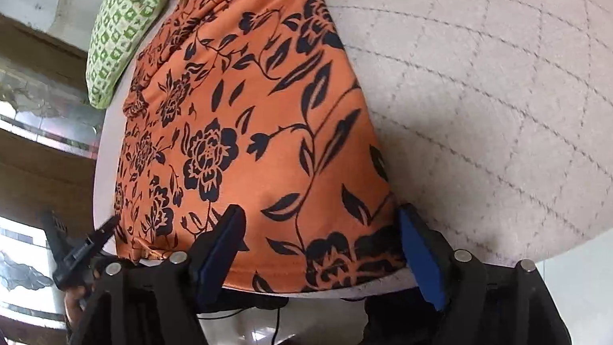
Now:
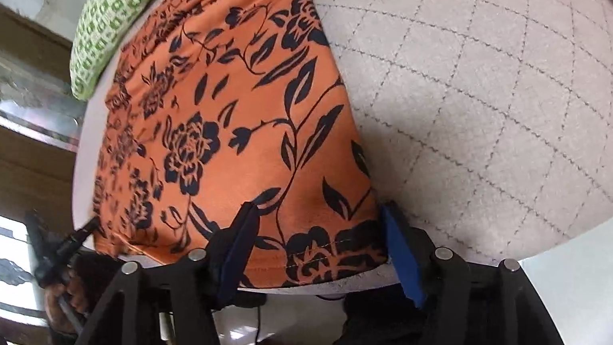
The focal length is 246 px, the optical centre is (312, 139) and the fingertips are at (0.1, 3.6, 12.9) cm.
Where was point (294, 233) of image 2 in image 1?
[313, 238]
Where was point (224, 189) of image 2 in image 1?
[244, 195]
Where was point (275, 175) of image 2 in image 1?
[293, 181]
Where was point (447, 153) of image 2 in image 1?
[466, 154]
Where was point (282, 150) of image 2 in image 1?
[300, 155]
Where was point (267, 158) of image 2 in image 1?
[285, 164]
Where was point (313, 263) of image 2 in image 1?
[332, 269]
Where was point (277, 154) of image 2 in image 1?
[295, 159]
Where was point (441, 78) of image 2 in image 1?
[457, 77]
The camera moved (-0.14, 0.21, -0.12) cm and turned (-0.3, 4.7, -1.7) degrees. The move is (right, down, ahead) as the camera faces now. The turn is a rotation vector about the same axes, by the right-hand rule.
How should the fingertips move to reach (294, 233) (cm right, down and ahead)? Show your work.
Same point in image 1: (313, 238)
Lens distortion: small
Corrected for the turn = (313, 238) rotated by (0.3, -4.7, 1.7) degrees = (290, 237)
Shift in x = 290 - 294 = -4 px, too small to triangulate
Estimated depth ≈ 12.3 cm
Right of the camera ≈ -1.0 cm
Down from the camera ≈ 5.0 cm
Offset = (right, down, depth) - fingertips = (-1.0, 5.0, 12.3) - (0.1, 3.6, 12.9) = (-1.1, 1.4, -0.6) cm
Would the fingertips close on that exact spot? maybe
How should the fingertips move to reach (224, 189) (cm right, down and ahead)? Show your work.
Same point in image 1: (244, 195)
Lens distortion: small
Corrected for the turn = (244, 195) rotated by (0.3, -4.7, 1.7) degrees = (220, 193)
Shift in x = 220 - 224 = -4 px, too small to triangulate
Estimated depth ≈ 15.0 cm
Right of the camera ≈ -5.7 cm
Down from the camera ≈ 3.3 cm
Offset = (right, down, depth) - fingertips = (-5.7, 3.3, 15.0) - (0.1, 3.6, 12.9) = (-5.8, -0.3, 2.1) cm
Would the fingertips close on that exact spot? no
